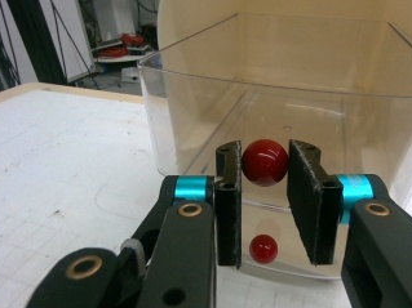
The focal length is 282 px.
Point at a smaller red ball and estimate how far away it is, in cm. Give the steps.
Position in the image: (262, 249)
Opposite edges: (263, 235), (263, 263)
Size in the image = 263 - 235 = 28 px
Real size: about 1.6 cm
Depth = focal length * real size / size in the image = 282 * 1.6 / 28 = 16.1 cm
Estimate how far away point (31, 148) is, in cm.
35.8
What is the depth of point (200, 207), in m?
0.068
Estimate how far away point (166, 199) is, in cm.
8.2
